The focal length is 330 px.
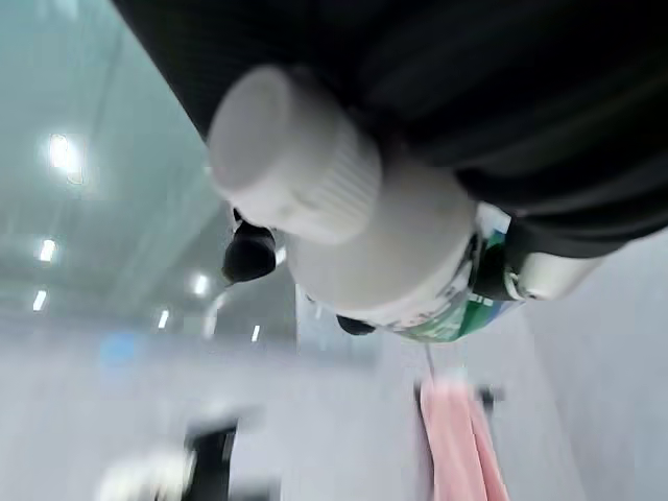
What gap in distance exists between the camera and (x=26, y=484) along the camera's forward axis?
0.283m

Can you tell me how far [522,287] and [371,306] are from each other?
0.168 ft

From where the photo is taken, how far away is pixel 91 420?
0.340m

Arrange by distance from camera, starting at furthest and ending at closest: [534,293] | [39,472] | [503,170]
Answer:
[39,472] > [534,293] > [503,170]

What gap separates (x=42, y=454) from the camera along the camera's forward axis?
0.301 meters

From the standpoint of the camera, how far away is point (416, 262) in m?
0.073

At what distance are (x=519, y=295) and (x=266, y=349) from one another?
43.2 centimetres

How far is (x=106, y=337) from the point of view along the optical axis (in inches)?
14.86

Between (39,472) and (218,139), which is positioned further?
(39,472)

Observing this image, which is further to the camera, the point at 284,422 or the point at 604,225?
the point at 284,422

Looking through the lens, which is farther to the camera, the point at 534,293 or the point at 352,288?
the point at 534,293

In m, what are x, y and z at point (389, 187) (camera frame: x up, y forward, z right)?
(0.017, 0.067, 0.010)

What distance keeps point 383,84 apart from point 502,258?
0.067 meters

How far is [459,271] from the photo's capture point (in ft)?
0.275

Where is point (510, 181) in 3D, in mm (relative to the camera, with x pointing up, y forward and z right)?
(16, 61, 31)

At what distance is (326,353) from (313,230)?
0.520 m

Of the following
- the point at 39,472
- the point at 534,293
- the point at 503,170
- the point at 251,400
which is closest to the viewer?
the point at 503,170

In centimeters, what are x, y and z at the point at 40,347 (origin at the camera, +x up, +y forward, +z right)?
(-8.1, 34.0, -31.5)

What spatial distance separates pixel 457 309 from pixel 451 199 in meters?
0.043

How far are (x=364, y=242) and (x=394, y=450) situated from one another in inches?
24.57

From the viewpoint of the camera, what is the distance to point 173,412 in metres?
0.386

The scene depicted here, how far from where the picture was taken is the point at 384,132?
2.38 inches

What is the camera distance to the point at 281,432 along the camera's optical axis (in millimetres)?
458
